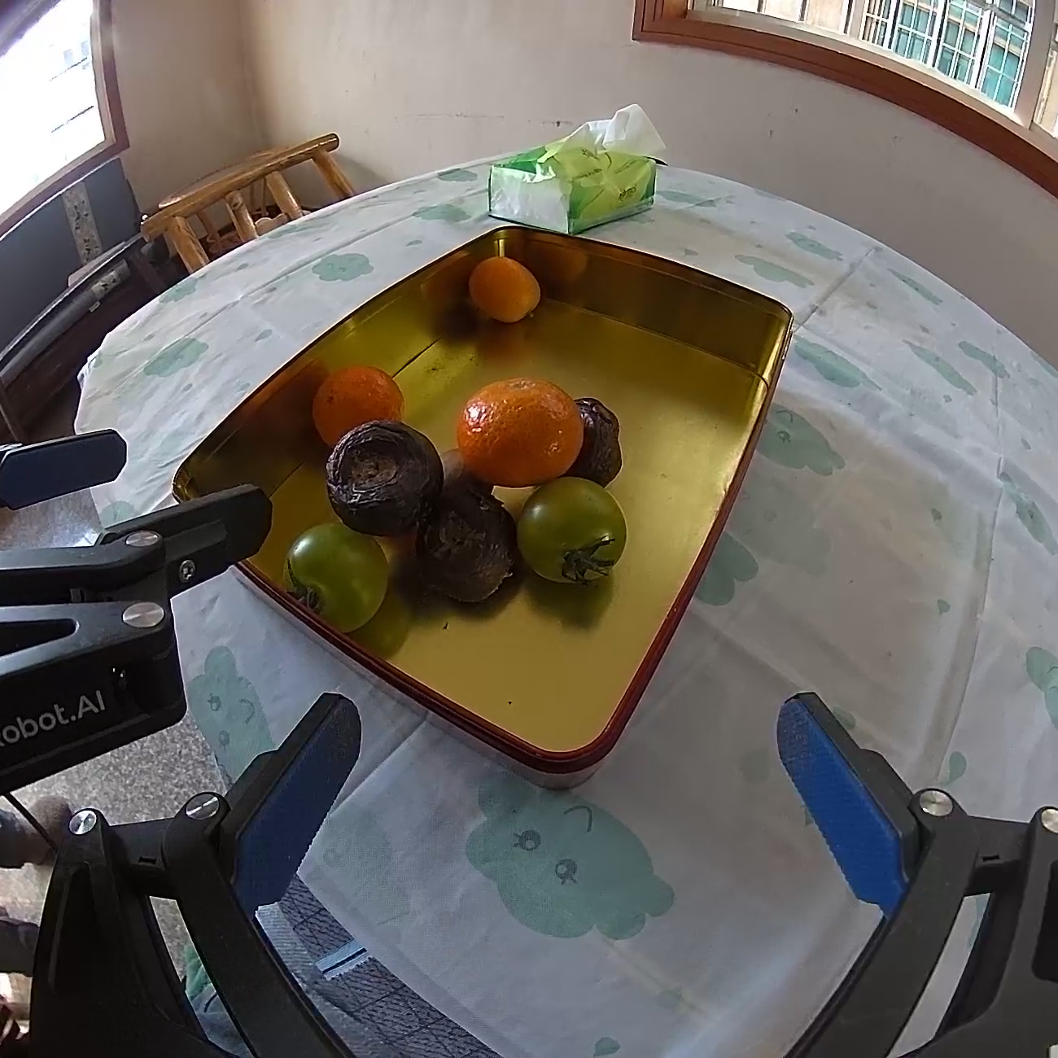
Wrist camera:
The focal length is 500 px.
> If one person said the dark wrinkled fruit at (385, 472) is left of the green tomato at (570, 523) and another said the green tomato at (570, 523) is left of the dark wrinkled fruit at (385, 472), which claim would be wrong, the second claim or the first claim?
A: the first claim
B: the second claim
B: the second claim
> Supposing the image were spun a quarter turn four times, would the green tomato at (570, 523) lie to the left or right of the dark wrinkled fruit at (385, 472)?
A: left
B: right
B: right
